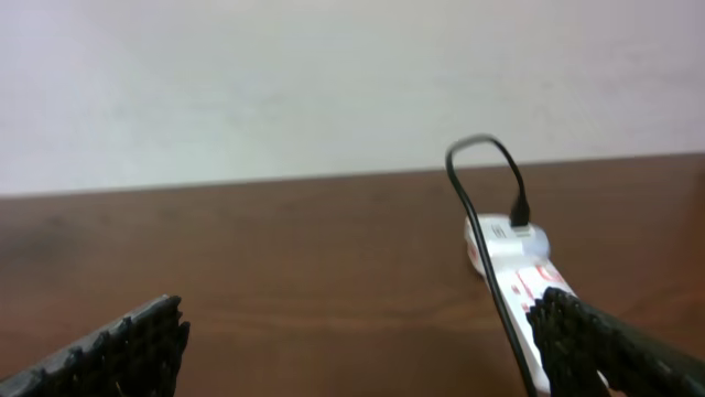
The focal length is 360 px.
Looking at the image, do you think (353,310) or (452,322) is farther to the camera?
(353,310)

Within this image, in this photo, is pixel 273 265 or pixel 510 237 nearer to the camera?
pixel 510 237

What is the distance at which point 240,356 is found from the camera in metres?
0.311

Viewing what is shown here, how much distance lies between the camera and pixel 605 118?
1.886ft

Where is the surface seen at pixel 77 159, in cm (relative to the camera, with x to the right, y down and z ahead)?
(-49.6, -6.8, 64.7)

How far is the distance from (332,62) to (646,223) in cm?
46.9

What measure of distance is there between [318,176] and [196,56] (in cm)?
27.4

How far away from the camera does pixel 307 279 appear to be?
39.4 centimetres

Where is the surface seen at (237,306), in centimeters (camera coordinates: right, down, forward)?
(-11.5, 11.3, 36.8)

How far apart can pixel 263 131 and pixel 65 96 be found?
13.24 inches

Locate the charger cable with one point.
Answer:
(479,237)

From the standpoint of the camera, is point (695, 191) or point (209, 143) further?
point (209, 143)

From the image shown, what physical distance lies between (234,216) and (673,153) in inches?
28.11

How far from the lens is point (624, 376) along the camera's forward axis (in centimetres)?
6.5

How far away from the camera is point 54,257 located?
1.607 feet

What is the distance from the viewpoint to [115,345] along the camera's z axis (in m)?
0.071

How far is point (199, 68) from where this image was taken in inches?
22.24

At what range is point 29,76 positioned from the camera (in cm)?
58.3

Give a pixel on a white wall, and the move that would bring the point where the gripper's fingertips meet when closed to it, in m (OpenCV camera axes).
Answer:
(277, 77), offset (-0.115, -0.224, 0.472)
